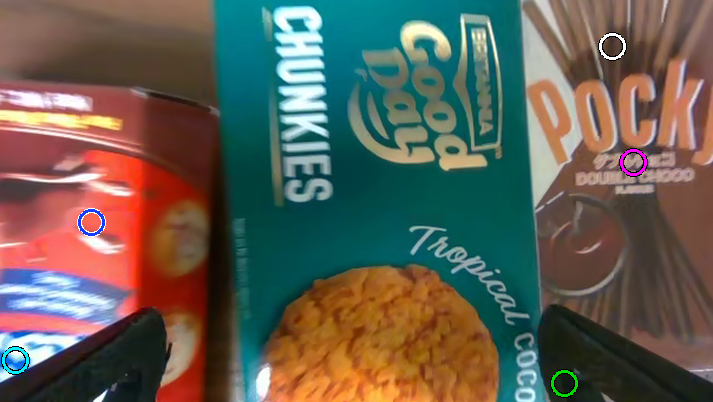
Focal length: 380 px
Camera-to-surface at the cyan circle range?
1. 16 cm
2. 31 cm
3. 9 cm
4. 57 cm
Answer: 3.
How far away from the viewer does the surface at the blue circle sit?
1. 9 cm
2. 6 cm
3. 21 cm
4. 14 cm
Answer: 1.
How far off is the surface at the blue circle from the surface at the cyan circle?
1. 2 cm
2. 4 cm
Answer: 2.
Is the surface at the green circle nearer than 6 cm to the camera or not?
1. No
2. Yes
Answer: 1.
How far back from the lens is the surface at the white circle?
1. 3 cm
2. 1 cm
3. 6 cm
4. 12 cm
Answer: 4.
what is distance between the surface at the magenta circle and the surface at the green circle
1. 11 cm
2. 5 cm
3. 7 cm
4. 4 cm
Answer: 3.
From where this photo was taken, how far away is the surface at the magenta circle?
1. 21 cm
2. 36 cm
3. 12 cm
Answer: 3.
